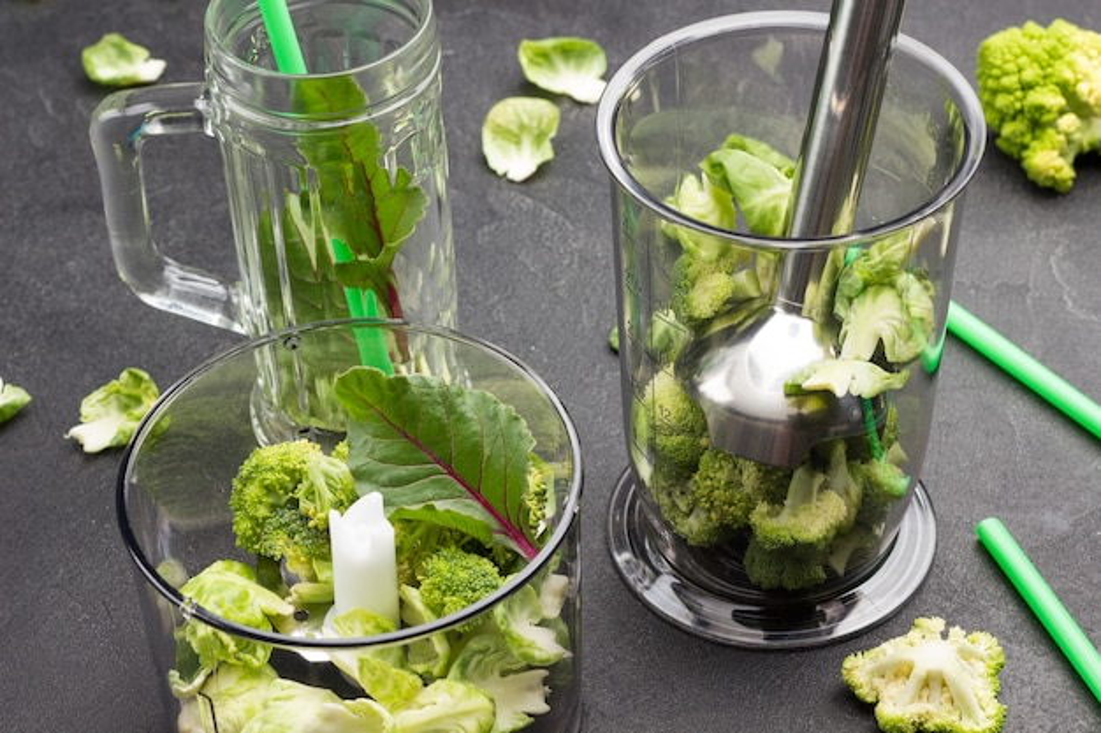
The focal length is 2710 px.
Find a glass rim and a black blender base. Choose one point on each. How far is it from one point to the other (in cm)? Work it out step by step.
Glass rim: pixel (375, 638), depth ≈ 72.5 cm
Black blender base: pixel (764, 607), depth ≈ 87.1 cm
Gap in the image plane ≈ 11.5 cm
Depth gap = 87.1 − 72.5 = 14.6 cm
Distance = √(gap in the image plane² + depth gap²) = √(11.5² + 14.6²) = 18.6 cm
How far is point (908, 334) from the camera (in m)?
0.81
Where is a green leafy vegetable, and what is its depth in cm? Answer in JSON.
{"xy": [340, 213], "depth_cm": 86.7}
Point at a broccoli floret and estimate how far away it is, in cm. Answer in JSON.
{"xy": [289, 503], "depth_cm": 82.6}
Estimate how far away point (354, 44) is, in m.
0.90
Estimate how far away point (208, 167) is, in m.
1.04
